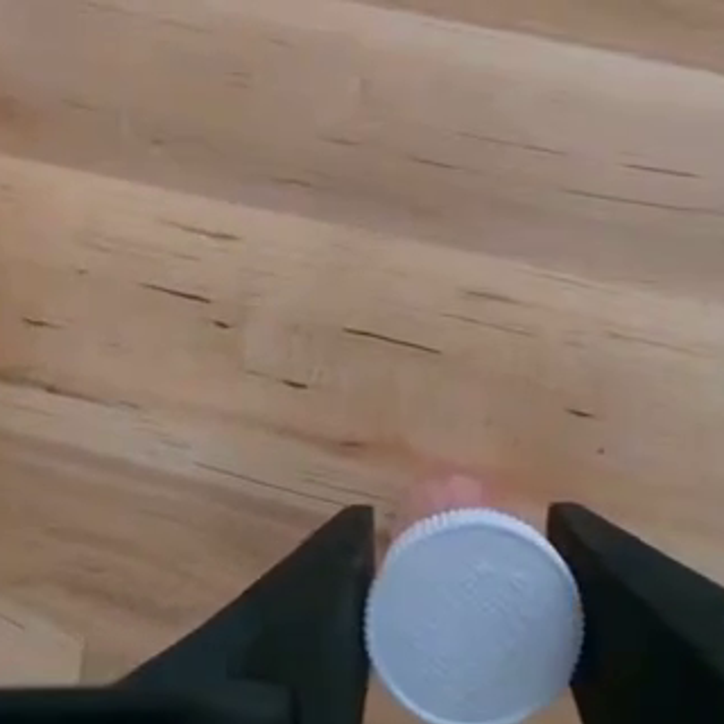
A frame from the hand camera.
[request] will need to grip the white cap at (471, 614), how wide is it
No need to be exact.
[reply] 0.03 metres.
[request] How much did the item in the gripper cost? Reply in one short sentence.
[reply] The photo can't tell me what it cost.
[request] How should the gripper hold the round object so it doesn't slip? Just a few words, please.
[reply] Firmly, by its ridged sides
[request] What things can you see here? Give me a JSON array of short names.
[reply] ["white ridged cap", "black gripper fingers", "wooden surface"]
